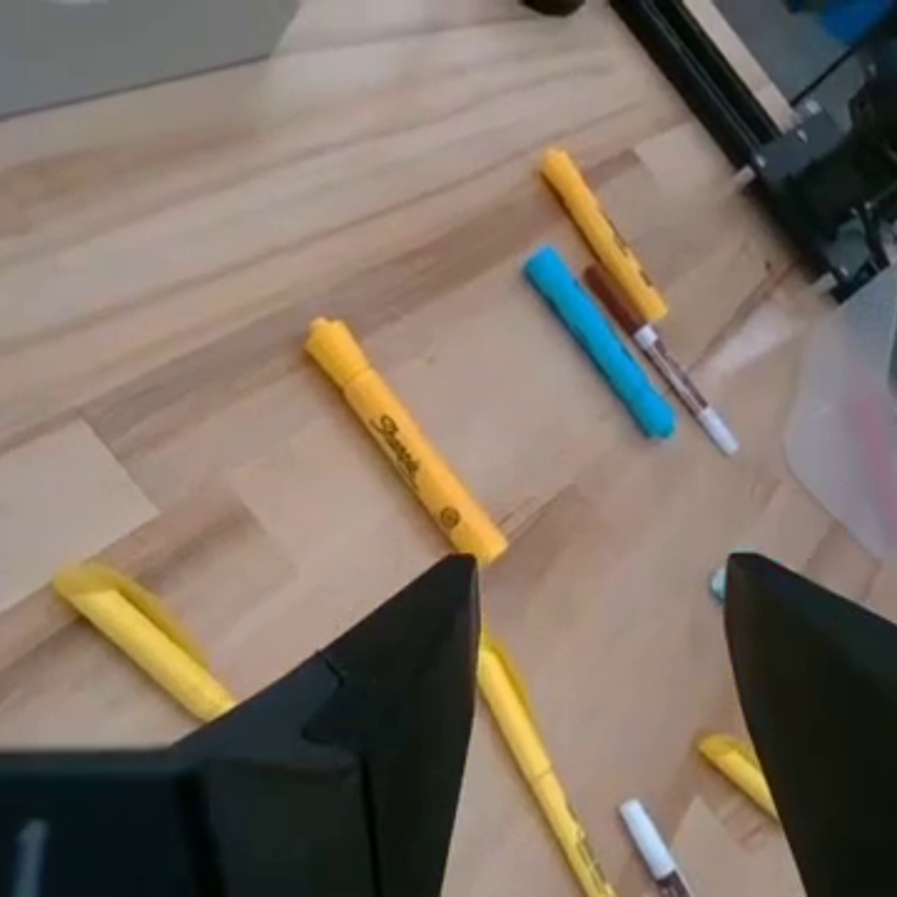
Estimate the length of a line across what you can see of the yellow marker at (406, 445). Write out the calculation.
Real size: about 12.0 cm
Opposite edges: (315, 323), (493, 560)
Size in the image = sqrt((493 - 315)^2 + (560 - 323)^2) = 296 px
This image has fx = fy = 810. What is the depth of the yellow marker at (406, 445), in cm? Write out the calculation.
Depth = focal length * real size / size in the image = 810 * 12.0 / 296 = 32.8 cm
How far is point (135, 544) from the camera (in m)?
0.264
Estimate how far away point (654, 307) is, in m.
0.469
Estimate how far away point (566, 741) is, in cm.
33.1
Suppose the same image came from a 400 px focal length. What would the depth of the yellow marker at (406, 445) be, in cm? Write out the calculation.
Depth = focal length * real size / size in the image = 400 * 12.0 / 296 = 16.2 cm
